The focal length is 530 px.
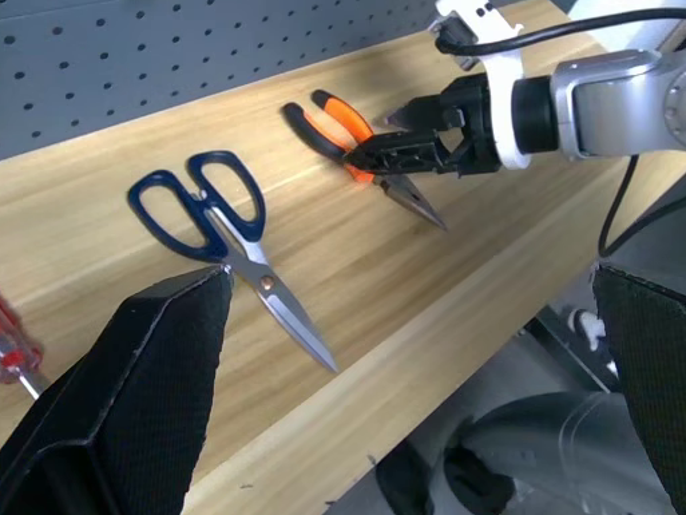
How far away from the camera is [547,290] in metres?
0.41

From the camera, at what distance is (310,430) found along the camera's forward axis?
312mm

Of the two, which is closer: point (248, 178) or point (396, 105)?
point (248, 178)

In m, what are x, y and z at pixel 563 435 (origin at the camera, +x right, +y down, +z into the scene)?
(0.189, 0.153, 0.446)

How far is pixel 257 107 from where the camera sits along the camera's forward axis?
16.75 inches

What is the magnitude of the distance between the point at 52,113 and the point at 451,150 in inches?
10.55

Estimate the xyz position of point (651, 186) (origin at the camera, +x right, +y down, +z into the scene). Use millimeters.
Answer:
(319, -73, 523)

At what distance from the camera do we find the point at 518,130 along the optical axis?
328mm

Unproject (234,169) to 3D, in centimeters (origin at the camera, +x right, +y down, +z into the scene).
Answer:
(-7.9, -6.5, 38.6)

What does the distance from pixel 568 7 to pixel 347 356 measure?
0.67 meters

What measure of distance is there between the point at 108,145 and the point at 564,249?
370 millimetres

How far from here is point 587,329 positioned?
119.0cm

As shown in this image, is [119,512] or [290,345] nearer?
[119,512]

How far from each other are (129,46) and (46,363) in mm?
199

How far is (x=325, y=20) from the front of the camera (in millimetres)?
435

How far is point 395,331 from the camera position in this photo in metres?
0.36

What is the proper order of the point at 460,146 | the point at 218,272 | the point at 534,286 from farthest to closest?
1. the point at 534,286
2. the point at 460,146
3. the point at 218,272

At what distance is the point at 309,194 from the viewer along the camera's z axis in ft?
1.30

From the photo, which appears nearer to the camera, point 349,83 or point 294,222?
point 294,222

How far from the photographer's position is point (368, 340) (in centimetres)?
35.0

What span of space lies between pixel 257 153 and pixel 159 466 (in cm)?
34.9

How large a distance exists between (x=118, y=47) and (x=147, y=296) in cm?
30.6

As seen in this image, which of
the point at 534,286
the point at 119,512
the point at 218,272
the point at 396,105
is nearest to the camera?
the point at 119,512
